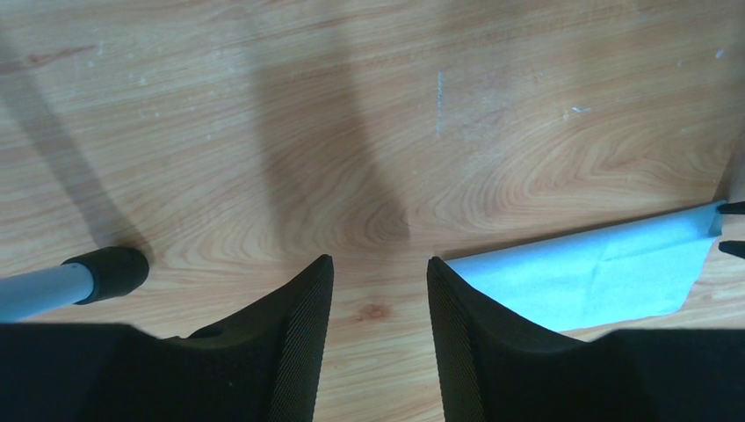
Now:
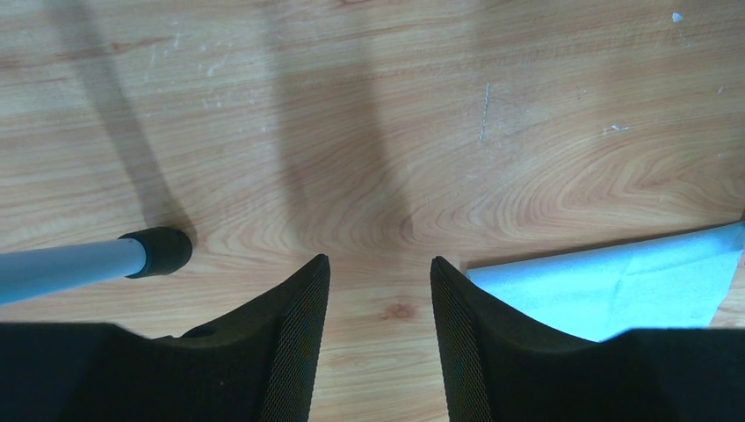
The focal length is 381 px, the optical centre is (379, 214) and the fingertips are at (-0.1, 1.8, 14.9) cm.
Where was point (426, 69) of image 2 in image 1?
[373, 62]
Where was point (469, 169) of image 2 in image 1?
[430, 162]
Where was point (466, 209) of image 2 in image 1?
[431, 204]
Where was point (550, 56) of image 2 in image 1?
[502, 40]
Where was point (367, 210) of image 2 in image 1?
[328, 212]
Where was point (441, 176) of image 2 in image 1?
[401, 172]
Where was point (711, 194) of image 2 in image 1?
[678, 171]
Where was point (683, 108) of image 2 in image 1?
[642, 85]
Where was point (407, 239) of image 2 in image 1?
[373, 239]
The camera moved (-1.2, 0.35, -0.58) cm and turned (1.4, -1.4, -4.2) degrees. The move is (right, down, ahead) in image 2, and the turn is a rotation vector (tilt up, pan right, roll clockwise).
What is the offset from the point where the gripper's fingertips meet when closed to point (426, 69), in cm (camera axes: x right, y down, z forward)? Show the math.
Match in image 1: (373, 62)
Lens distortion: small
Corrected for the turn = (373, 62) rotated by (-1.4, 1.4, 4.2) degrees = (393, 73)
Parallax in x = 393 - 426 = -33 px
Pixels from centre = 393 - 379 = 14 px
Depth = (focal length * move right - pixels from centre * move ahead) / parallax = (381 * (-1.2) - 14 * (-0.58)) / (-33) = (-457.2 - (-8.12)) / (-33) = -449.08 / (-33) = 13.6 cm
Right of the camera = (x - centre x) * depth / focal length = (426 - 379) * 13.6 / 381 = 1.7 cm
Down from the camera = (y - centre y) * depth / focal length = (69 - 214) * 13.6 / 381 = -5.2 cm
From the fingertips = (right, down, depth) - fingertips = (1.7, -5.2, 13.6) - (-0.1, 1.8, 14.9) = (1.8, -7.0, -1.3) cm
If I closed now, would that point be between the fingertips? no
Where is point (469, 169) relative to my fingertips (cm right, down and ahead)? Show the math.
Match in image 1: (430, 162)
Lens distortion: small
Corrected for the turn = (430, 162) rotated by (-1.4, 1.4, 4.2) degrees = (443, 175)
Parallax in x = 443 - 469 = -26 px
Pixels from centre = 443 - 379 = 64 px
Depth = (focal length * move right - pixels from centre * move ahead) / parallax = (381 * (-1.2) - 64 * (-0.58)) / (-26) = (-457.2 - (-37.12)) / (-26) = -420.08 / (-26) = 16.2 cm
Right of the camera = (x - centre x) * depth / focal length = (469 - 379) * 16.2 / 381 = 3.8 cm
Down from the camera = (y - centre y) * depth / focal length = (169 - 214) * 16.2 / 381 = -1.9 cm
From the fingertips = (right, down, depth) - fingertips = (3.8, -1.9, 16.2) - (-0.1, 1.8, 14.9) = (3.9, -3.7, 1.3) cm
If I closed now, would that point be between the fingertips? no
